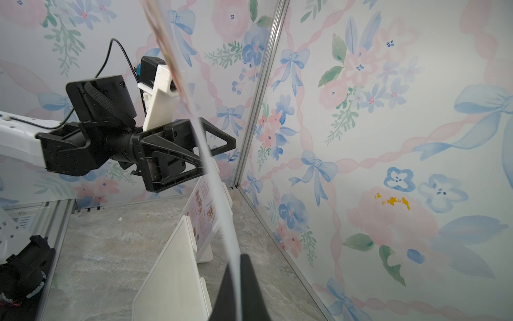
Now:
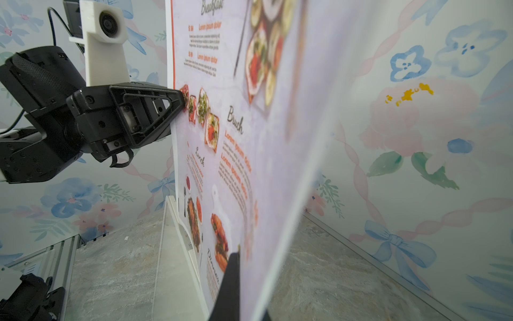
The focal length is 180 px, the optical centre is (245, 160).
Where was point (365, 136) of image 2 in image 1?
[351, 213]
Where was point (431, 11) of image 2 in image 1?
[425, 153]
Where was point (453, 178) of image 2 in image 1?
[404, 277]
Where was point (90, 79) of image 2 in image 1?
moved
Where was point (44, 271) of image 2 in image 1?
[38, 227]
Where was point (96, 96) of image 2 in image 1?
moved
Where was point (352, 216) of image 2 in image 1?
[320, 268]
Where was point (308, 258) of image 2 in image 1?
[274, 292]
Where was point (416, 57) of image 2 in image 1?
[406, 178]
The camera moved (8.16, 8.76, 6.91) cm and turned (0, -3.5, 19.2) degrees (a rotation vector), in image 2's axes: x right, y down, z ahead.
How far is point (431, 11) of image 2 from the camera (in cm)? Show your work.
Same point in image 1: (425, 153)
Lens distortion: small, but non-square pixels can throw off triangulation
Depth ≈ 31.0 cm
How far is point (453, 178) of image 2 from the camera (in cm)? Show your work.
Same point in image 1: (404, 277)
Lens distortion: small, but non-square pixels can throw off triangulation
Depth ≈ 34.9 cm
